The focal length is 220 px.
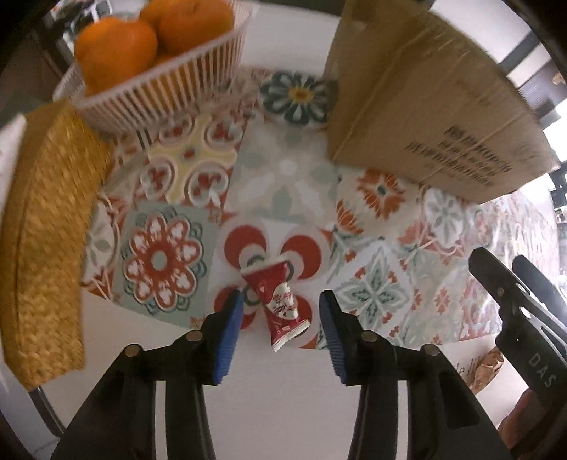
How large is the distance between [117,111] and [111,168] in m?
0.064

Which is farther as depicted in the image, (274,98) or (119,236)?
(274,98)

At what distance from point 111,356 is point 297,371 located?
0.175 metres

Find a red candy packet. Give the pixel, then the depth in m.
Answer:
[278, 303], 0.146 m

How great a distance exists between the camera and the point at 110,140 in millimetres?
166

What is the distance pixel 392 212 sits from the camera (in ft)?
0.610

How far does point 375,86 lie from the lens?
9.1 cm

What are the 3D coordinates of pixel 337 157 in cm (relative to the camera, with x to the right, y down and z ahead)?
(4.8, -7.1, 17.2)

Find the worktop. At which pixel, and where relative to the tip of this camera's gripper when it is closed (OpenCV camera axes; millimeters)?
(284,389), offset (3, 90, 21)

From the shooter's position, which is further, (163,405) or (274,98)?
(274,98)

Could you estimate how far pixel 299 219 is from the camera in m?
0.176

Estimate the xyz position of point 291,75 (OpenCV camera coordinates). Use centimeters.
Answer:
(1.2, -19.8, 20.6)

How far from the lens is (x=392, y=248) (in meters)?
0.180

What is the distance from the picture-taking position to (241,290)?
0.162 meters

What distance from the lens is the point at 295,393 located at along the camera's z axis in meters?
0.151

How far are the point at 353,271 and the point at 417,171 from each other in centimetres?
11.4

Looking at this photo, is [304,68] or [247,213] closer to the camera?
[247,213]

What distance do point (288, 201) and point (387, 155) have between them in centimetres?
9.3

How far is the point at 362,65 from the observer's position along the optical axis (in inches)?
3.85

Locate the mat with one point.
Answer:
[46, 234]

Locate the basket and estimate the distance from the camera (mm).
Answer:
(156, 96), 137 mm
